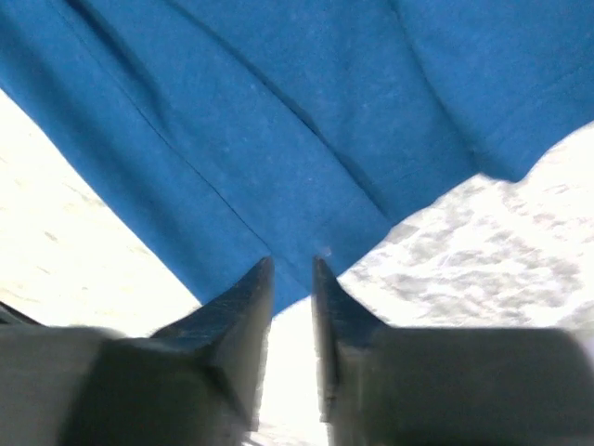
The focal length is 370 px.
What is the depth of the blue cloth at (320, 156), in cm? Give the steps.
Physical size ≈ 23.9 cm
Edges: (65, 156), (540, 156)
Apparent size = 540 - 65 = 475 px
Depth = focal length · physical size / apparent size = 370 · 23.9 / 475 = 18.6 cm
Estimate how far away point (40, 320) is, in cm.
25.2
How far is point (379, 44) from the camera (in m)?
0.159
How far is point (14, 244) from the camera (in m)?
0.225
